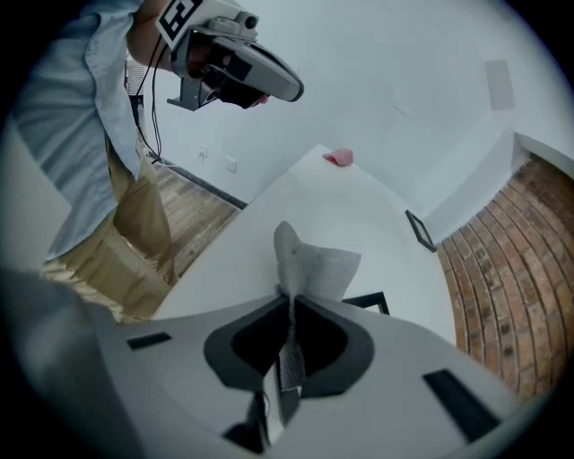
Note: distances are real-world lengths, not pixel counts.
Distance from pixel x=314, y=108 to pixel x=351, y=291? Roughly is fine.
approx. 72 centimetres

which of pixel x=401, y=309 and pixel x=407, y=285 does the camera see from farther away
pixel x=407, y=285

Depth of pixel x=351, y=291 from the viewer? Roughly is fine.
approx. 15 centimetres

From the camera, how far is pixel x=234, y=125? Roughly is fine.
approx. 66 centimetres

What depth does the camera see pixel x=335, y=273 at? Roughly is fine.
approx. 12 centimetres

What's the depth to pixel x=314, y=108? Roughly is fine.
approx. 49 centimetres

